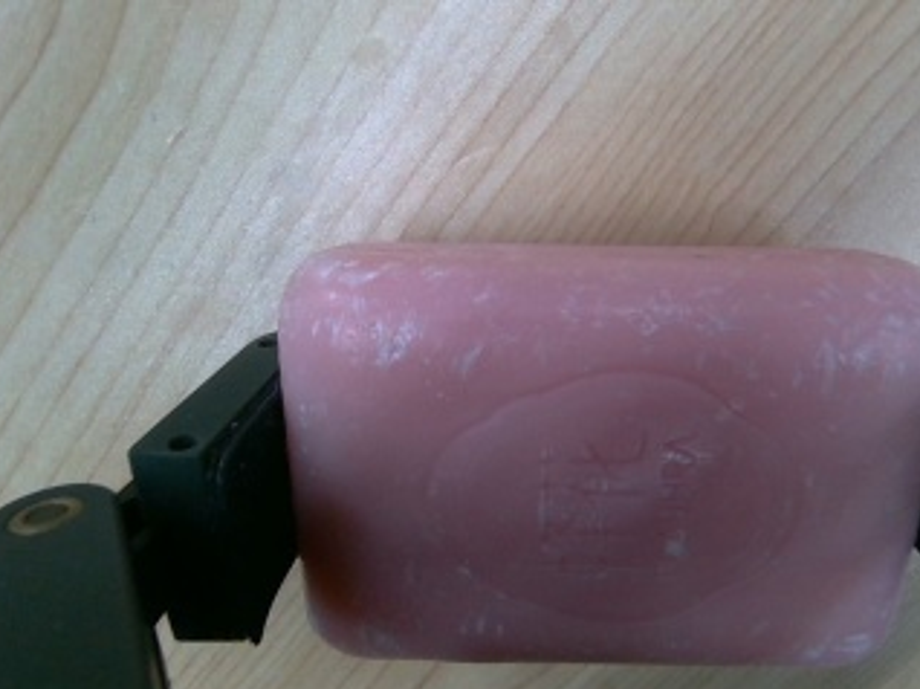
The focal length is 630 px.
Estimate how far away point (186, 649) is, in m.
0.122
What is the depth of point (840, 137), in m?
0.093
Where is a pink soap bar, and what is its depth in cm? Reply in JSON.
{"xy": [617, 450], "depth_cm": 7.0}
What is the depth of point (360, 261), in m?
0.070
